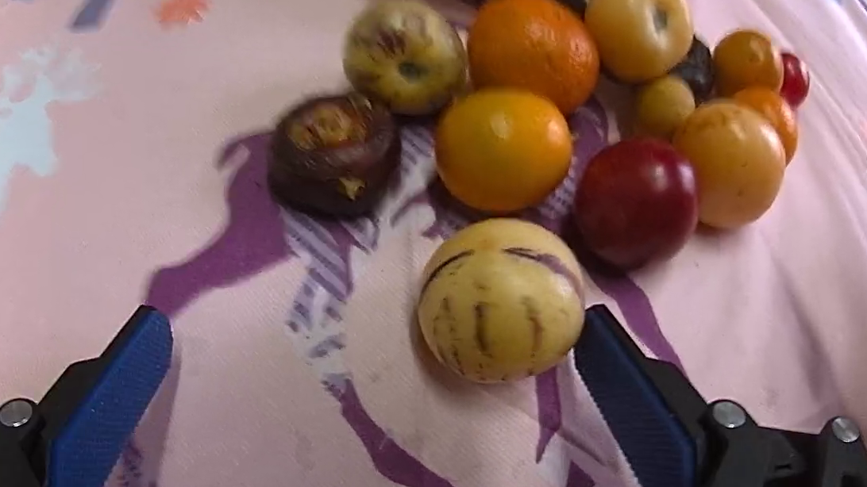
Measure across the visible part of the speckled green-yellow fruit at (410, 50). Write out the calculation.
Physical size ≈ 3.6 cm
Opposite edges: (381, 104), (434, 9)
Size in pixels = sqrt((434 - 381)^2 + (104 - 9)^2) = 109 px
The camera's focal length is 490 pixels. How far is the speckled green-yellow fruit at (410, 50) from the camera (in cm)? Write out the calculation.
Depth = focal length * physical size / size in pixels = 490 * 3.6 / 109 = 16.2 cm
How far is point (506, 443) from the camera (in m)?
0.11
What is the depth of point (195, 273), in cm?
13.8
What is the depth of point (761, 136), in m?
0.12
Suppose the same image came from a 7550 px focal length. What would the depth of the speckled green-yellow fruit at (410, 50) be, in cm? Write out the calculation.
Depth = focal length * physical size / size in pixels = 7550 * 3.6 / 109 = 249.4 cm
